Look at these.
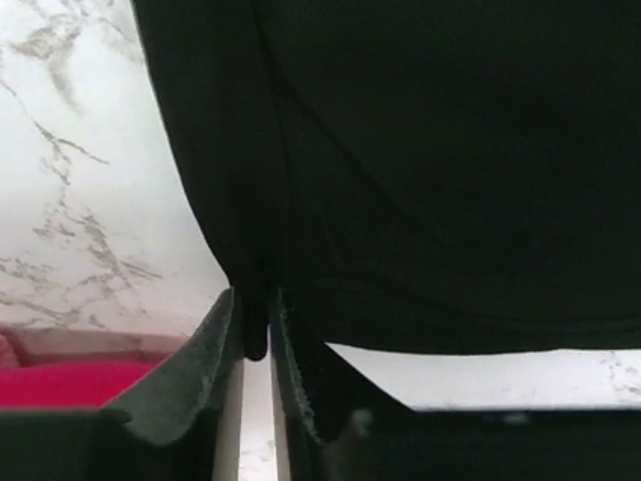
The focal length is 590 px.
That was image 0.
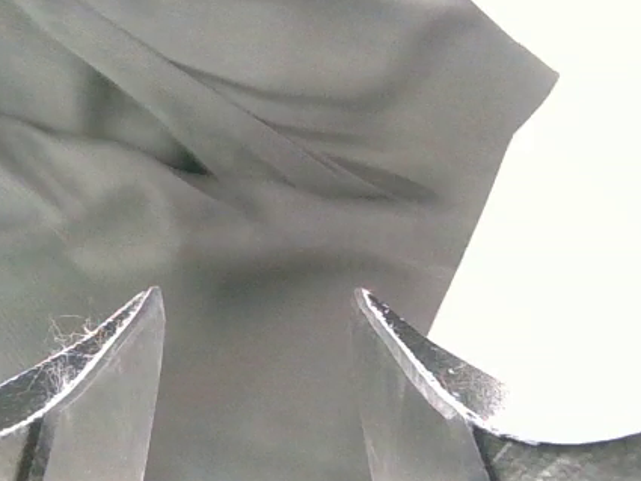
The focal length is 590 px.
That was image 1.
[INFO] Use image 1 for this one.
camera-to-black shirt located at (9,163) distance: 0.169 metres
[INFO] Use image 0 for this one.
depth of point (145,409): 0.077 metres
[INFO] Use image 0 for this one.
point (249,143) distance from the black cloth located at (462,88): 0.044 metres
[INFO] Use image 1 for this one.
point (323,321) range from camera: 0.213 metres
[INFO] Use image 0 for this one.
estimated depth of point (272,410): 0.186 metres
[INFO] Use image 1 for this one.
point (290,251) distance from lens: 0.205 metres
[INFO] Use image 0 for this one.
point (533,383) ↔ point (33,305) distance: 0.144 metres
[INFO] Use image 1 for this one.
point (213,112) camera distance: 0.189 metres
